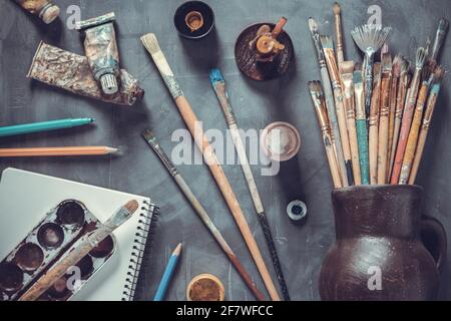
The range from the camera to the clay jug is 66.9 cm.
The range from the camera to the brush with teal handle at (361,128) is 70.1 cm.
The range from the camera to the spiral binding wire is 73.1 cm.
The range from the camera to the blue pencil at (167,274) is 73.5 cm.
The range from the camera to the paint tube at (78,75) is 75.0 cm.
